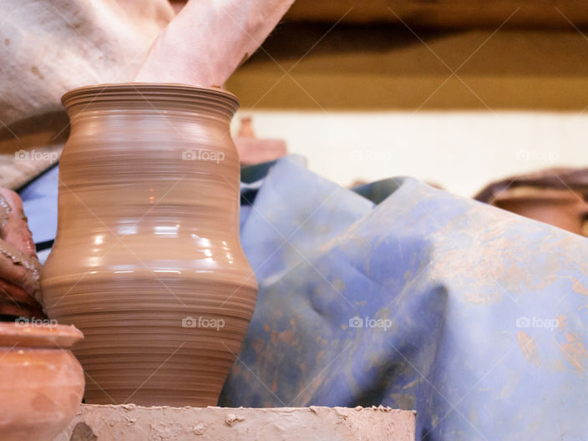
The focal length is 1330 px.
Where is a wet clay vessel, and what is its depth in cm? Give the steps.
Pixel: (149, 244)
Endpoints: (144, 86), (157, 404)
Apparent size = sqrt((157 - 144)**2 + (404 - 86)**2) = 318 px
Real size ~ 25.0 cm
Depth = focal length * real size / apparent size = 1330 * 25.0 / 318 = 104.6 cm
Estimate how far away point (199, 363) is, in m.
1.04
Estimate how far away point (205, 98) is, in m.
1.07
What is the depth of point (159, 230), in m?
1.04
